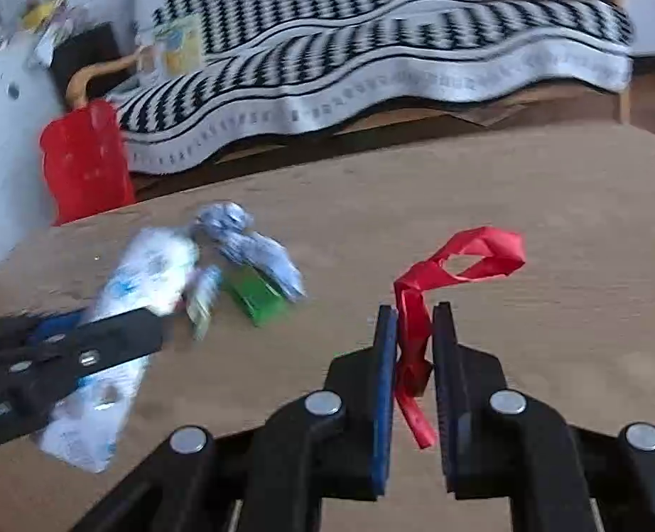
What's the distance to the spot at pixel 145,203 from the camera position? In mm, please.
~669 millimetres
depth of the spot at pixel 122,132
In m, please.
~1.142 metres
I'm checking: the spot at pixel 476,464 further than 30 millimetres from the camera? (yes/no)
Yes
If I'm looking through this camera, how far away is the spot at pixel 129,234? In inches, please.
~23.8 inches
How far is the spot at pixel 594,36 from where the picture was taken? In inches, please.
~32.7 inches
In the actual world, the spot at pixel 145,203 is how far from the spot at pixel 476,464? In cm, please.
~69.6 centimetres
